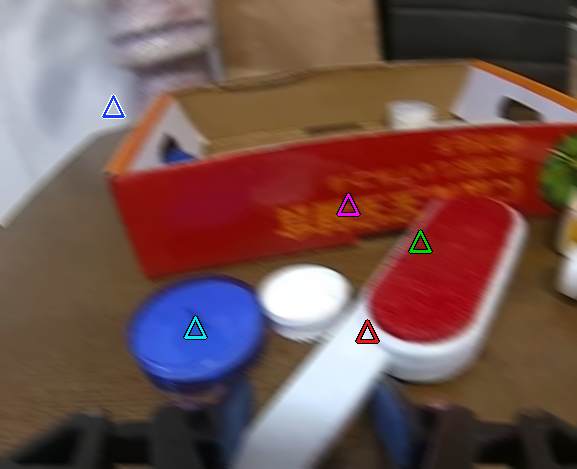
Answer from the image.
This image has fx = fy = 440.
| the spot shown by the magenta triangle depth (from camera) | 25 cm |
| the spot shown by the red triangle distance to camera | 17 cm |
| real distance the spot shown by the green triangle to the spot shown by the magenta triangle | 5 cm |
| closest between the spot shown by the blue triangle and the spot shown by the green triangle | the spot shown by the green triangle |
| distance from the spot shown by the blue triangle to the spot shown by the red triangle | 62 cm |
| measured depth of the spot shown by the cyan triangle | 19 cm |
